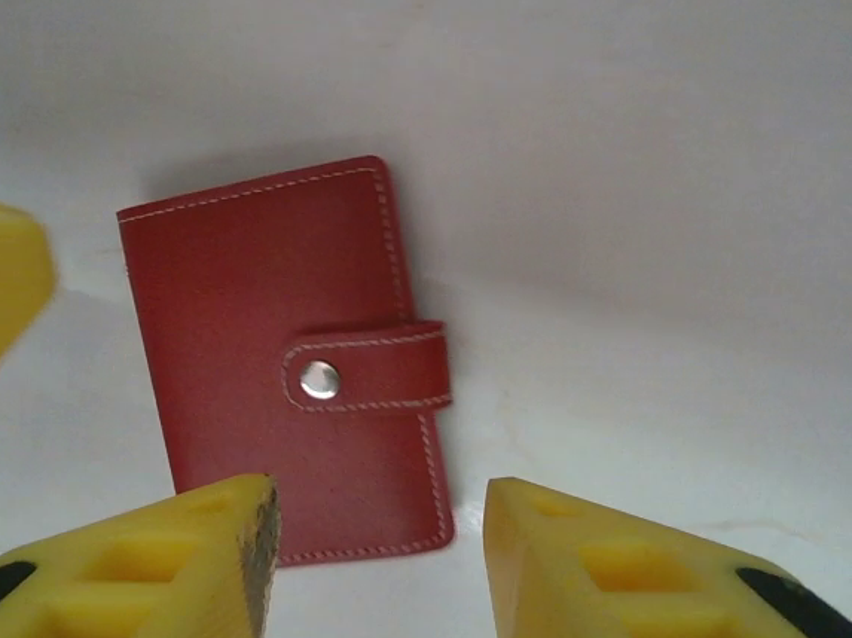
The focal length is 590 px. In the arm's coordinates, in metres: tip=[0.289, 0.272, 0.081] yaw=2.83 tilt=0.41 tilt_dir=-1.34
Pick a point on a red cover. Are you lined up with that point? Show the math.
Red cover: at (268, 275)
Spot straight below the gripper: (425, 407)
Offset right in the image ≈ -0.040 m
Offset up in the image ≈ 0.031 m
Image right, in the arm's axes = (cos(yaw), sin(yaw)) = (cos(2.83), sin(2.83)) = (-0.952, 0.307)
Image up, in the arm's axes = (-sin(yaw), cos(yaw)) = (-0.307, -0.952)
Move = offset right · image right + offset up · image up = -0.040 · (-0.952, 0.307) + 0.031 · (-0.307, -0.952) = (0.029, -0.042) m
New position = tip + move = (0.289, 0.272) + (0.029, -0.042) = (0.318, 0.230) m
Length of the move = √(0.029² + (-0.042)²) = 0.051 m
Lined up (within 0.02 m)? 0.051 ≥ 0.02, so no
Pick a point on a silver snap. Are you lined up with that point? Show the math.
Silver snap: at (318, 379)
Spot straight below the gripper: (425, 407)
Offset right in the image ≈ -0.026 m
Offset up in the image ≈ 0.005 m
Image right, in the arm's axes = (cos(yaw), sin(yaw)) = (cos(2.83), sin(2.83)) = (-0.952, 0.307)
Image up, in the arm's axes = (-sin(yaw), cos(yaw)) = (-0.307, -0.952)
Move = offset right · image right + offset up · image up = -0.026 · (-0.952, 0.307) + 0.005 · (-0.307, -0.952) = (0.023, -0.013) m
New position = tip + move = (0.289, 0.272) + (0.023, -0.013) = (0.312, 0.259) m
Length of the move = √(0.023² + (-0.013)²) = 0.026 m
Lined up (within 0.02 m)? 0.026 ≥ 0.02, so no
